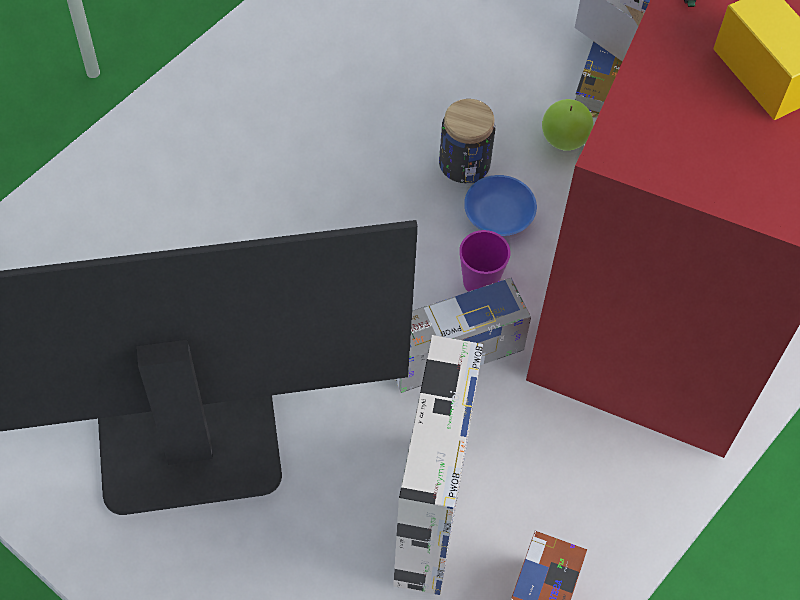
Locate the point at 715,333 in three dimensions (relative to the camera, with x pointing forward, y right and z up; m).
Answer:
(1.549, 0.347, -0.037)

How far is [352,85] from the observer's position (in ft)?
6.736

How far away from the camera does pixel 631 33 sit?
1990 mm

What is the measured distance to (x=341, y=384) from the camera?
1.686m

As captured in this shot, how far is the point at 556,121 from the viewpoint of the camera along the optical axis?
1956 millimetres

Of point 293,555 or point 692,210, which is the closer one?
point 692,210

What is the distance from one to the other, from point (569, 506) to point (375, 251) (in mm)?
492

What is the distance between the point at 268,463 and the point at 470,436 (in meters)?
0.256

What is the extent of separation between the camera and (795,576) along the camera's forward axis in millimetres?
2470

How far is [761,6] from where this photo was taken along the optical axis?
141.9 centimetres

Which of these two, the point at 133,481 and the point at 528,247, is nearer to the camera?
the point at 133,481

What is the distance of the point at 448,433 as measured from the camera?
1471mm

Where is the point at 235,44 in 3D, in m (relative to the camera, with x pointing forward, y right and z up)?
(2.085, -0.243, 0.378)

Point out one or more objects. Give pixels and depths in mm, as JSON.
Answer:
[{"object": "bowl", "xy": [500, 205], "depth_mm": 1952}, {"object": "cup", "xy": [483, 258], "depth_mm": 1886}]

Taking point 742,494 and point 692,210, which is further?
point 742,494

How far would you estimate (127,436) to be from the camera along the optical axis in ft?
5.780

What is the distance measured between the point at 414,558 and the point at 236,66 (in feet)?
2.738

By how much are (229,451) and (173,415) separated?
0.488 feet
